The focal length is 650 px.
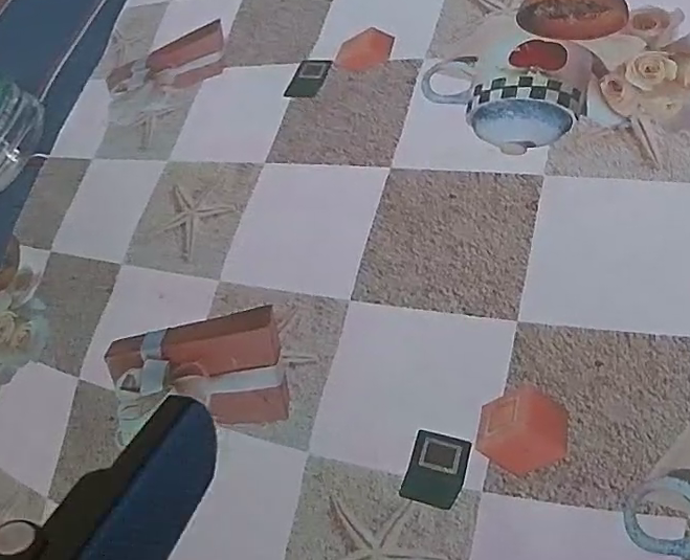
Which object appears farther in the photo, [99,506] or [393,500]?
[393,500]

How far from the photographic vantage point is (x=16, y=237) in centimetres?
36.8

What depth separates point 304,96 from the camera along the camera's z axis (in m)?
0.31

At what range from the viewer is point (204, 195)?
311 millimetres

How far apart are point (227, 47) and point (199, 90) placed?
0.104 feet

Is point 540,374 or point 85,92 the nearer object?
point 540,374

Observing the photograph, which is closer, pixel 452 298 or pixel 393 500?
pixel 393 500

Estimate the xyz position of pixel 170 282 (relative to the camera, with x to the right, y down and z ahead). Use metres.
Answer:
(-0.083, 0.002, 0.296)

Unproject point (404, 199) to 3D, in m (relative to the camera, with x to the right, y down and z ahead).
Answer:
(0.024, -0.033, 0.263)

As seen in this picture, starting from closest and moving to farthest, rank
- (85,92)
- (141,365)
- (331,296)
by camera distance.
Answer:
1. (331,296)
2. (141,365)
3. (85,92)

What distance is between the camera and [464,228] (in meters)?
0.25

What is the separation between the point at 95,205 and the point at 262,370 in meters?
0.16

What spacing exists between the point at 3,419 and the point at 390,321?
22.5 centimetres

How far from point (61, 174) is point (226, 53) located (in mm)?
129

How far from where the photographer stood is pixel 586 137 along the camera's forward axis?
0.786 feet

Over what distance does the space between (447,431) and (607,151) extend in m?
0.12

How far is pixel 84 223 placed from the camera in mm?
343

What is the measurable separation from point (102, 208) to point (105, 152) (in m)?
0.04

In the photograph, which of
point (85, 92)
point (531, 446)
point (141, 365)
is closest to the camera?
point (531, 446)

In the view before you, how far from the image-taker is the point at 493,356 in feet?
0.72

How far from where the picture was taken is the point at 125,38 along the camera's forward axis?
40.7cm

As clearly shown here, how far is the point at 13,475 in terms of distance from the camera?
0.29 meters

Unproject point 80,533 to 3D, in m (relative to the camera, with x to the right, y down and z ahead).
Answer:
(-0.037, 0.035, 0.078)
